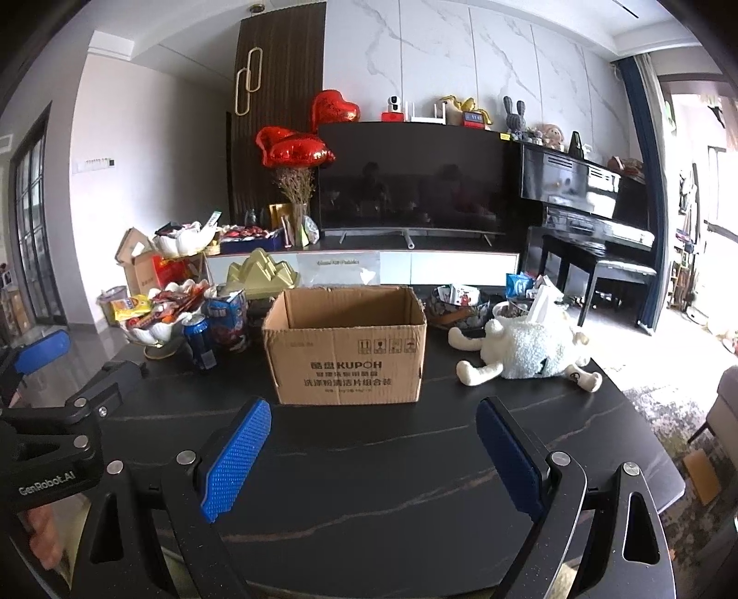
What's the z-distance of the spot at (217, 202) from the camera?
3199 mm
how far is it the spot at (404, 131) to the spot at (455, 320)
1421 mm
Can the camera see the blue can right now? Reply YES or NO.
YES
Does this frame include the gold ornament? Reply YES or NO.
YES
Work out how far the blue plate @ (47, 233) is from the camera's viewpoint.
I can't find the blue plate in this picture.
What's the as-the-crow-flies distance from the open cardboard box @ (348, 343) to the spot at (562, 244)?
1952 mm
